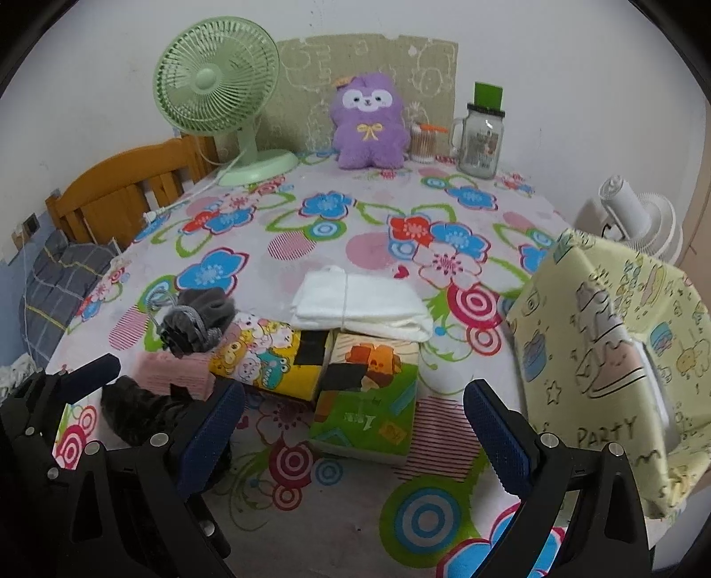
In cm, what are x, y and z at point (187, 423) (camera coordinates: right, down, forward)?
(-5.6, 4.0, 7.4)

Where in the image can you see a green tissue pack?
(368, 400)

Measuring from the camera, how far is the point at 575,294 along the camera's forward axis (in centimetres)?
10.6

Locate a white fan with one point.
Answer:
(640, 218)

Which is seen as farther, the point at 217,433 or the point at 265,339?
the point at 265,339

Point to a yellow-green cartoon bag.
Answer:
(608, 355)

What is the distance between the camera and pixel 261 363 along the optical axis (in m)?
0.157

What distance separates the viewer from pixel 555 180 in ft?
1.685

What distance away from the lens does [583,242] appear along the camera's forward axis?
118 millimetres

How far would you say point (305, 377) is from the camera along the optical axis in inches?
5.97

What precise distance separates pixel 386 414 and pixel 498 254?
22.4 cm

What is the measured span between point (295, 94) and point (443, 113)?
32.1 cm

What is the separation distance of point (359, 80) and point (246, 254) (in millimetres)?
427

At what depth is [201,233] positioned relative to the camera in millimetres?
318

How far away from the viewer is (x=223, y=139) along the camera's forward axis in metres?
0.528

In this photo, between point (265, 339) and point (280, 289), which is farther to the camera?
point (280, 289)

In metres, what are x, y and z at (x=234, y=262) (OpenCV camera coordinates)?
(-0.125, -0.044, 0.267)

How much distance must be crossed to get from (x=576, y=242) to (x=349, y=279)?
15.1 cm

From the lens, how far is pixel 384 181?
40.1 centimetres

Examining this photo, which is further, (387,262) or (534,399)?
(387,262)
